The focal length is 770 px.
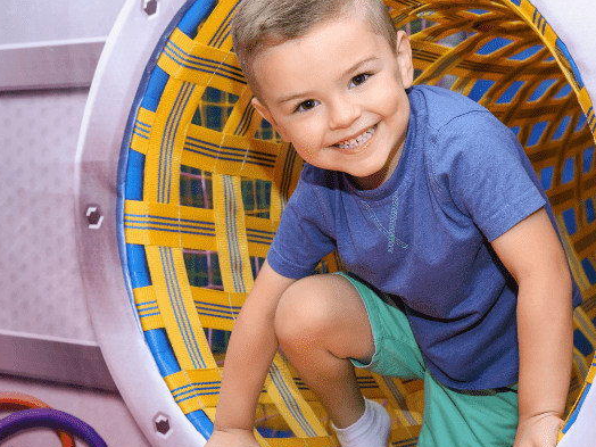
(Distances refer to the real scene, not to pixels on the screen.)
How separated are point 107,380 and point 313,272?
0.30m

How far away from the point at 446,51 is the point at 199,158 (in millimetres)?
586

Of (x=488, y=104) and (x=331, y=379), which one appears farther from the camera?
(x=488, y=104)

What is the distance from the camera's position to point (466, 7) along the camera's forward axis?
4.12 ft

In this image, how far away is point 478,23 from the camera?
4.26 feet

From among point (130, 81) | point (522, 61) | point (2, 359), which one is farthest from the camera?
point (522, 61)

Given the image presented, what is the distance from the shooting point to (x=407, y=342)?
3.49 feet

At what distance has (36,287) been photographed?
1.07m

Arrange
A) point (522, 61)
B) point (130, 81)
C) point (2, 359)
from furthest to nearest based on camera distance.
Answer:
point (522, 61) → point (2, 359) → point (130, 81)

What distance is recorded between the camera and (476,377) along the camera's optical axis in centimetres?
101

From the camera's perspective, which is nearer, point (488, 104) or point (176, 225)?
point (176, 225)

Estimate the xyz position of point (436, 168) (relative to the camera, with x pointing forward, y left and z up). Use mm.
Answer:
(852, -153, 60)

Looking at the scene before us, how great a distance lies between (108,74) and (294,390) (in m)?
0.52

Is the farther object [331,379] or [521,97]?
[521,97]

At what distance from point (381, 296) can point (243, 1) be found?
44cm

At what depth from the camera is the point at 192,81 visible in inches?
37.7

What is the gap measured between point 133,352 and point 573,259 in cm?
91

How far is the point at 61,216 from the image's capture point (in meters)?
1.03

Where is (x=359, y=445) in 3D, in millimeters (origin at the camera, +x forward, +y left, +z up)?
(1049, -85, -303)

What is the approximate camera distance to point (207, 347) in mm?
1012

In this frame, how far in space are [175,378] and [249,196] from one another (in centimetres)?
43

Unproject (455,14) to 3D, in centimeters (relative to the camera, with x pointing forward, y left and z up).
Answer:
(131, -27, 35)

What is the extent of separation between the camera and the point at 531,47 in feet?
5.30
